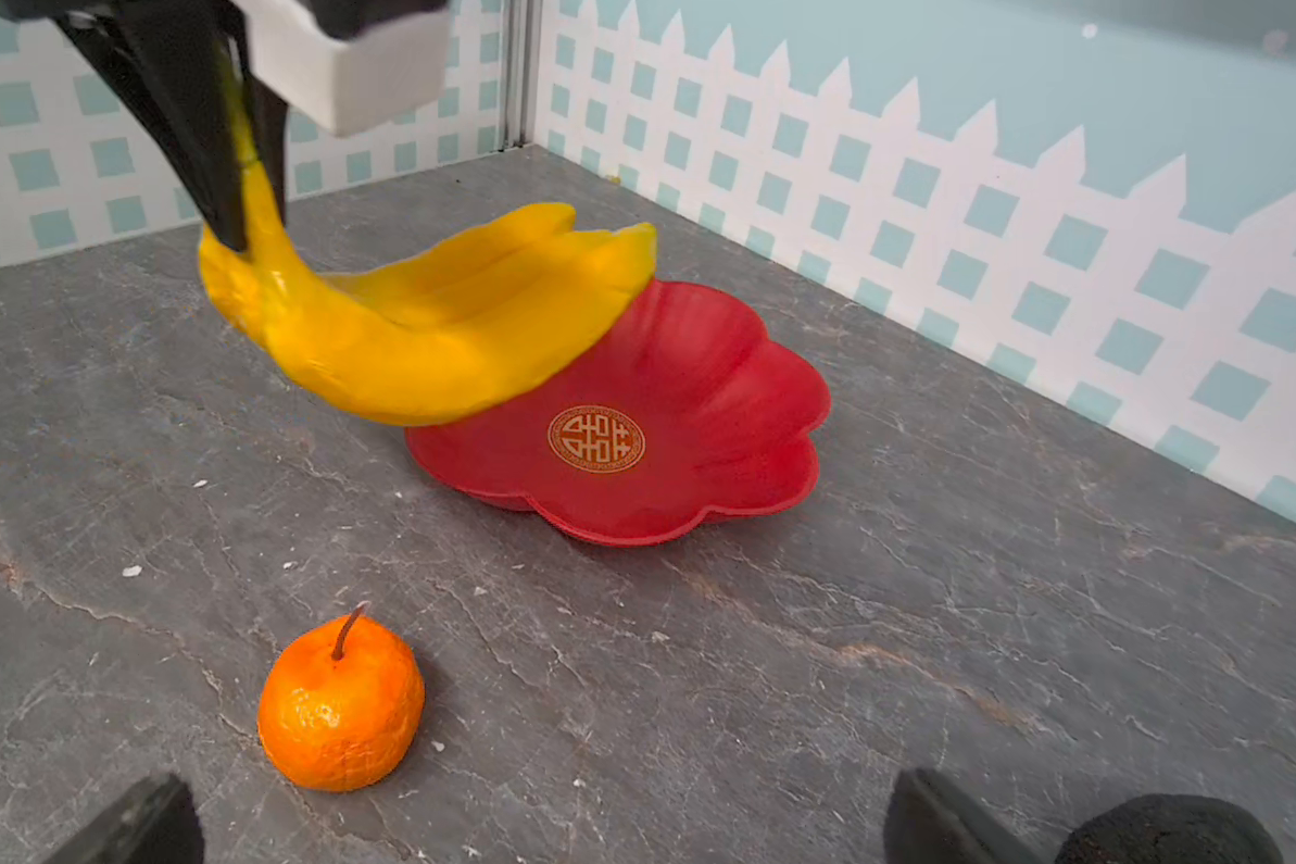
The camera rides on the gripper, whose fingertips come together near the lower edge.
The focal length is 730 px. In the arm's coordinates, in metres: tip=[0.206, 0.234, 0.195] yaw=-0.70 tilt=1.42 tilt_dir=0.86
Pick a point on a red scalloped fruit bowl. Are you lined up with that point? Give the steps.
Red scalloped fruit bowl: at (664, 434)
Spot straight below the gripper: below the picture
Offset right in the picture ≈ 0.094 m
Offset up in the picture ≈ 0.318 m
Picture right, in the arm's axes = (cos(yaw), sin(yaw)) = (cos(-0.70), sin(-0.70)) = (0.765, -0.644)
Picture up, in the arm's axes = (-sin(yaw), cos(yaw)) = (0.644, 0.765)
Move = offset right * picture right + offset up * picture up = 0.094 * (0.765, -0.644) + 0.318 * (0.644, 0.765) = (0.277, 0.183) m
Target = tip + move = (0.206, 0.234) + (0.277, 0.183) = (0.483, 0.417) m
Length of the move = sqrt(0.277^2 + 0.183^2) = 0.332 m
Lined up (within 0.02 m)? 0.332 >= 0.02, so no
